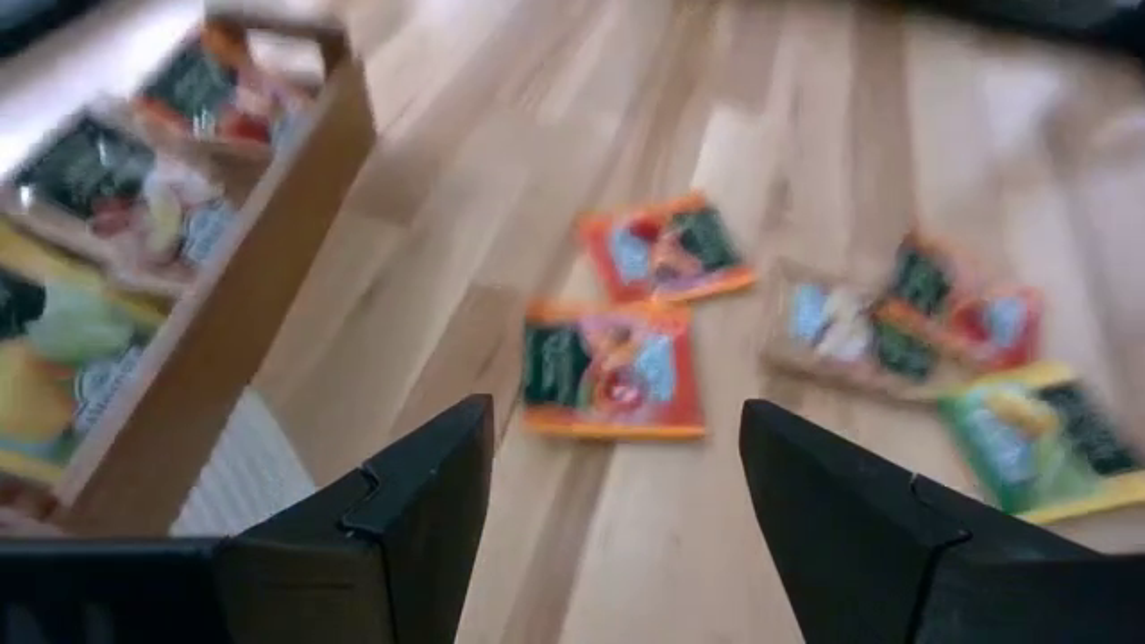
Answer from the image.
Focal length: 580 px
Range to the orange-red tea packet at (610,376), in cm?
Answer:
24.7 centimetres
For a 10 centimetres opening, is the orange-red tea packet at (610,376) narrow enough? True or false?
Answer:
true
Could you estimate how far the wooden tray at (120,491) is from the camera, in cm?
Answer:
17.7 centimetres
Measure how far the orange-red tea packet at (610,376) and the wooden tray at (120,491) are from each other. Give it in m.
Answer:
0.173 metres
